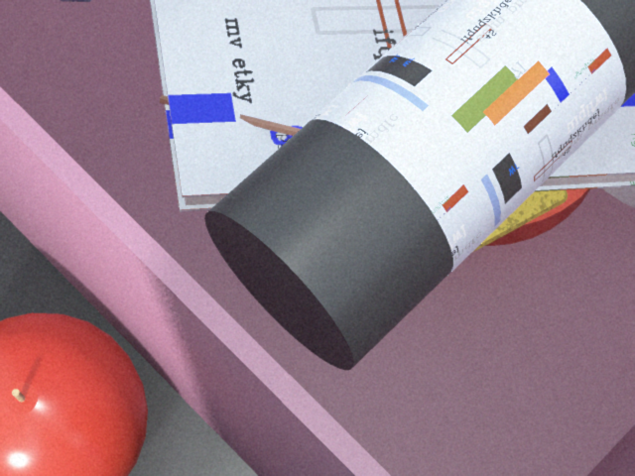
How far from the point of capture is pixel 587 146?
43.4 centimetres

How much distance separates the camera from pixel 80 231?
0.365 meters

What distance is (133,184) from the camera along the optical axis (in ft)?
1.795

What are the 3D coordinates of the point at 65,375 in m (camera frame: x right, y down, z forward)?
(-0.089, 0.049, 0.452)

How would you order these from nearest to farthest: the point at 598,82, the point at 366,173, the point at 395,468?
the point at 366,173, the point at 598,82, the point at 395,468

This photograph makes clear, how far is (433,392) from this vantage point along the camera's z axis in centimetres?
52.0

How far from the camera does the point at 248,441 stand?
1.433 ft

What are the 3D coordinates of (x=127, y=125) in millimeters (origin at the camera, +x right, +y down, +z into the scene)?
(-83, -49, 556)

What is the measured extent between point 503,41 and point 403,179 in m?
0.051

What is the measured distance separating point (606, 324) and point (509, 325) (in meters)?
0.041

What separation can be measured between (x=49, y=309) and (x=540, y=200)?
0.680 ft

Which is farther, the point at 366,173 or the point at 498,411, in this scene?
the point at 498,411

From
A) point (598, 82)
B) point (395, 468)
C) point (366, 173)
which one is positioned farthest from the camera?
point (395, 468)

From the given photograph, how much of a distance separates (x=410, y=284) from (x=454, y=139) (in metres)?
0.041

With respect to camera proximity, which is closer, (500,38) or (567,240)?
(500,38)

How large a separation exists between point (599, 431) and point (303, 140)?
228mm

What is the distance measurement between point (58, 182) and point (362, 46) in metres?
0.149

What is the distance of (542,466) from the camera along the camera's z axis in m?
0.511

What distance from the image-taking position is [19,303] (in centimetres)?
53.3

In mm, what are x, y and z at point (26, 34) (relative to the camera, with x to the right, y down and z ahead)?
(-130, -91, 569)

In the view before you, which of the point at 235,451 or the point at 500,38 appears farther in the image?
the point at 235,451

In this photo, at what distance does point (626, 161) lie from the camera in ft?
1.424

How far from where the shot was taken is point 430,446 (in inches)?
20.19
